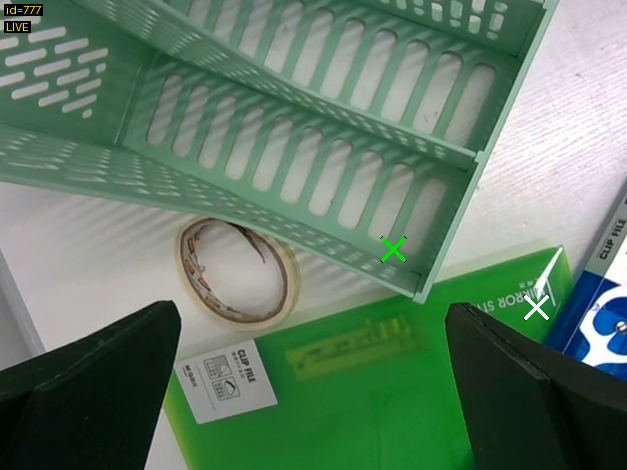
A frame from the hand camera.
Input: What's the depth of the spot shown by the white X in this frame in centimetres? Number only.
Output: 31.2
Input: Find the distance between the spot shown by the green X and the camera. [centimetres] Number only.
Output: 34.3
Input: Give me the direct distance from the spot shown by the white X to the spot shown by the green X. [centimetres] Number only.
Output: 10.3
